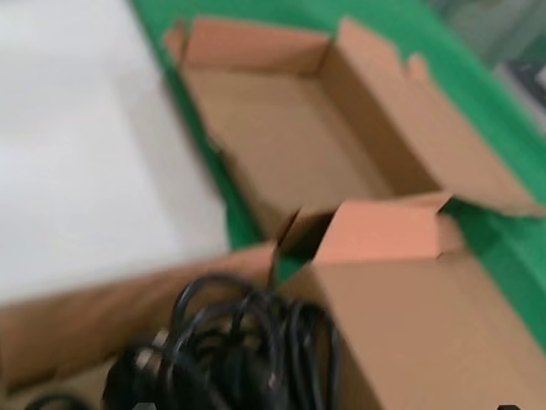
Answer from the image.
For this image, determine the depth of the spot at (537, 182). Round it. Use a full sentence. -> The range from the camera to the spot at (537, 182) is 64 centimeters.
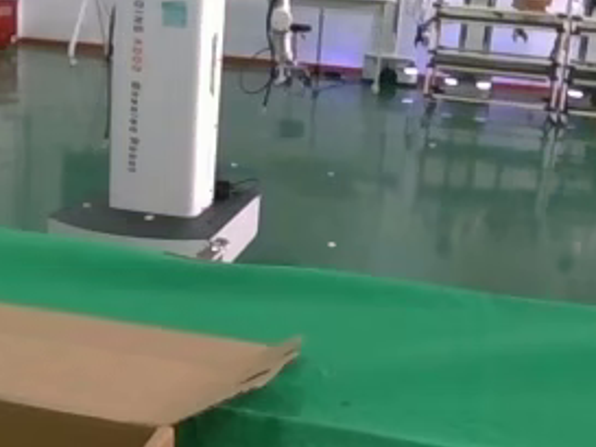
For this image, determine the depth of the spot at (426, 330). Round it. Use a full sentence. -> The range from the camera to the spot at (426, 330) is 70 centimeters.
